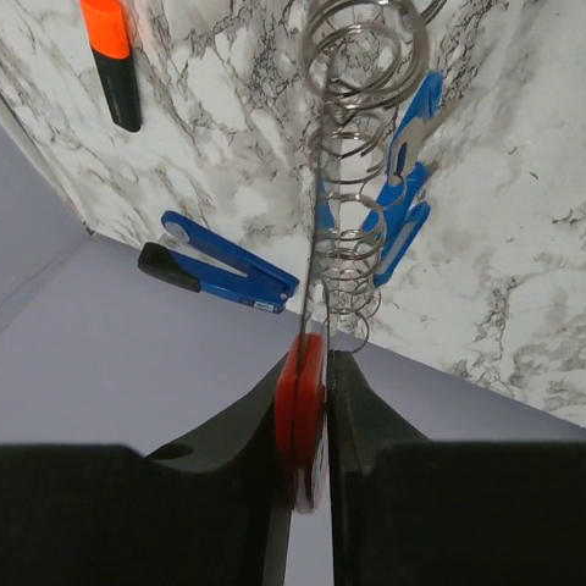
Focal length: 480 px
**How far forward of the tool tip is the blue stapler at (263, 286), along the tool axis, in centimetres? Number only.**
22.7

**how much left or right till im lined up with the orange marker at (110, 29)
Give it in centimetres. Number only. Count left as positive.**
+13.3

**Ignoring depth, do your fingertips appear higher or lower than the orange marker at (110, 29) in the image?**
lower

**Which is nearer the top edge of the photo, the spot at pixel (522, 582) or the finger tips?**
the finger tips

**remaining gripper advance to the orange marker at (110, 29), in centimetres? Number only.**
23.8

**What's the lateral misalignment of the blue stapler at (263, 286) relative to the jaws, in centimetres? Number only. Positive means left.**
+6.4

